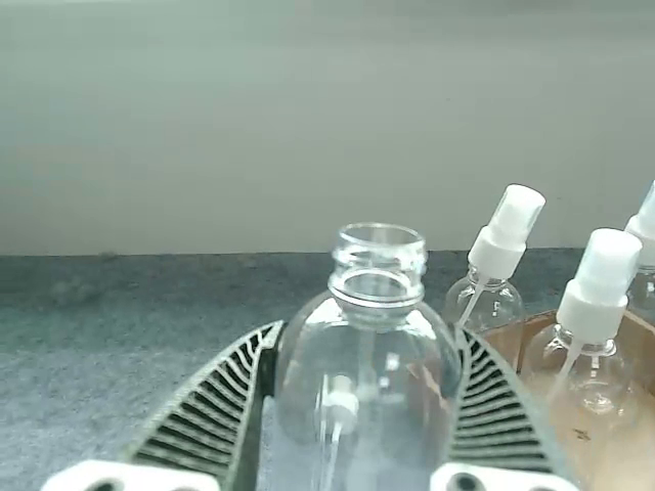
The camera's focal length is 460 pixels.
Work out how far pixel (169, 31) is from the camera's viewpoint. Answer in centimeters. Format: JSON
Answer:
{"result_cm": 40.7}
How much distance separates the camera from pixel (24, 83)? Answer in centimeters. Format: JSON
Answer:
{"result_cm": 43.6}
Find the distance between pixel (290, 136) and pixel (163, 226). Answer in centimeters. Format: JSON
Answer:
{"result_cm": 17.2}
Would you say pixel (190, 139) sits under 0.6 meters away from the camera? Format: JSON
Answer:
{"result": true}
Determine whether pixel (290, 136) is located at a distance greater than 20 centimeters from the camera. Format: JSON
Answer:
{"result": true}
